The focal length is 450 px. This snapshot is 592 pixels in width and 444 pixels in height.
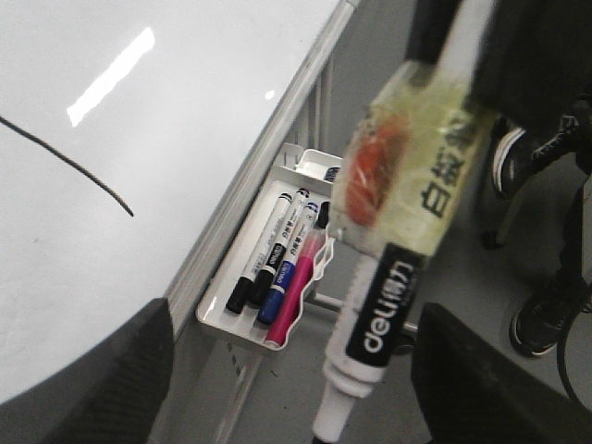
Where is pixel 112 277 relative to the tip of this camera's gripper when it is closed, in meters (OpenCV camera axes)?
(-0.094, 0.005, 0.118)

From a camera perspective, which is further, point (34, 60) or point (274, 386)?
point (274, 386)

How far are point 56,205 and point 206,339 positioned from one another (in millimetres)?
267

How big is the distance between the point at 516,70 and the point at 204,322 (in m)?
0.354

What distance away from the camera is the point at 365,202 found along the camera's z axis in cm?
11.1

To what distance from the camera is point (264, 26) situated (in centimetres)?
35.9

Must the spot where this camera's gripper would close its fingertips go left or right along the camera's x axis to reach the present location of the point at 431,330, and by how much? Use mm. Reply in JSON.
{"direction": "right", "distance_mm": 30}

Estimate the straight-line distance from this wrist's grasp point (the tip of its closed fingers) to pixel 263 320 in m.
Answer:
0.315

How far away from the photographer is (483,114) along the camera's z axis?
10.1 cm

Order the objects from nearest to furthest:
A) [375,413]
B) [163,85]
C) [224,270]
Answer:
1. [163,85]
2. [224,270]
3. [375,413]

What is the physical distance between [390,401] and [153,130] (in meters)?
0.963

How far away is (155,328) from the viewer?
0.096m

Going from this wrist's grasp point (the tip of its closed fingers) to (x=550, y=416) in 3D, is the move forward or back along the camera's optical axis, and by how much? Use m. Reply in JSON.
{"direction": "back", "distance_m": 0.047}

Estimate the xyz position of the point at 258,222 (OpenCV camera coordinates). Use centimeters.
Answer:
(-4.0, 2.0, 48.1)

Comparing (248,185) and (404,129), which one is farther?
(248,185)

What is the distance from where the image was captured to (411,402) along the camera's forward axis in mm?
1038

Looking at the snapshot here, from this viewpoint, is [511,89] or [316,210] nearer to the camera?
[511,89]

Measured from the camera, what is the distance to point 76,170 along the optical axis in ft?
0.754

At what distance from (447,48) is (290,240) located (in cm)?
37.9

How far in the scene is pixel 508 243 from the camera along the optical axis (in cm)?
129.6

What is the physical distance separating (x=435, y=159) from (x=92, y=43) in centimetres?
21.6

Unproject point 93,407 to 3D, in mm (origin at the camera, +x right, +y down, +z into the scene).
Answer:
(-30, 31, 69)

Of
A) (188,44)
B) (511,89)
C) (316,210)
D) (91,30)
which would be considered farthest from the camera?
(316,210)

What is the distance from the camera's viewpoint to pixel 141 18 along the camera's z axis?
27.3cm

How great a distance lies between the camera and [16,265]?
203 millimetres

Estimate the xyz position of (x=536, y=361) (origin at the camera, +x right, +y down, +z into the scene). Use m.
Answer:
(0.573, 0.377, 1.103)

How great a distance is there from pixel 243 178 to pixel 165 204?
67mm
